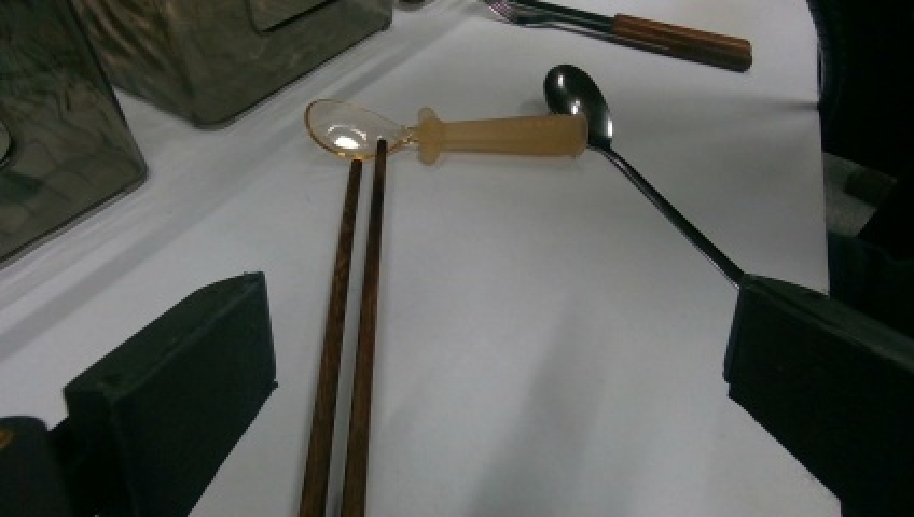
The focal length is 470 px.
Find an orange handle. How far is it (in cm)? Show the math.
Position in the image: (721, 50)
Endpoints: (613, 29), (750, 57)
Apparent size = sqrt((750 - 613)**2 + (57 - 29)**2) = 140 px
True size ~ 9.4 cm
Depth = focal length * true size / apparent size = 470 * 9.4 / 140 = 31.6 cm
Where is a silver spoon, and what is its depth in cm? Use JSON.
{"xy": [570, 87], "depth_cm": 23.9}
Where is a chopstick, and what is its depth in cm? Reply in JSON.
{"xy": [330, 360], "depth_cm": 14.7}
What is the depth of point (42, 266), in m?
0.156
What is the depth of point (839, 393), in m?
0.062
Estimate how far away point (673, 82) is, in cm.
30.0
